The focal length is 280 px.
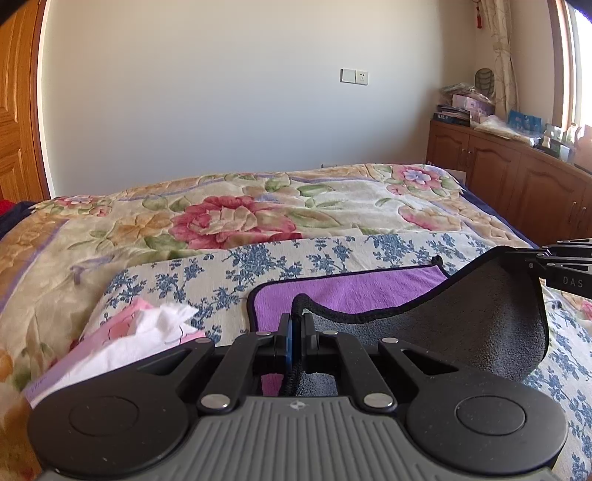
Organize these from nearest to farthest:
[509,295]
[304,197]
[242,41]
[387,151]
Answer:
[509,295]
[304,197]
[242,41]
[387,151]

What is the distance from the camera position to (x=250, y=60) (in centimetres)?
116.9

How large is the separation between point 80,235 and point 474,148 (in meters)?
1.744

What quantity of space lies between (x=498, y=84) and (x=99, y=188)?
249.6cm

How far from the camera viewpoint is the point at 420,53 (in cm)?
127.6

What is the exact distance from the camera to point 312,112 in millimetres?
1396

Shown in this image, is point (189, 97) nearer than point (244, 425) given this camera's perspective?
No

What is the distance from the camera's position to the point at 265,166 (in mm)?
1505

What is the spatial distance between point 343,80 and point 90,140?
4.925 ft

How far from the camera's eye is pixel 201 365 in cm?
7.9

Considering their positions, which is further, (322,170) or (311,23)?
(311,23)

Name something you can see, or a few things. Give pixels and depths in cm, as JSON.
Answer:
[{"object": "towel", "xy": [370, 289], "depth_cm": 33.7}, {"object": "tissue box", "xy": [122, 344], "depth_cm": 14.3}, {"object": "blue-flowered cloth", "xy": [333, 252], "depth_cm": 42.2}]

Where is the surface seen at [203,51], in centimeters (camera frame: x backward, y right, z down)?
(-108.2, -49.7, -106.6)

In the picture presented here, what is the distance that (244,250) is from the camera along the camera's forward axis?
414 millimetres

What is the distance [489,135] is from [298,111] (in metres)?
1.062

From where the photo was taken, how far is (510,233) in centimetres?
55.2

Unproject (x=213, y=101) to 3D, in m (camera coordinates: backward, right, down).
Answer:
(-1.245, -0.451, -0.821)

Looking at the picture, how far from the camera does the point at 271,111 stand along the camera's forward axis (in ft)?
4.425
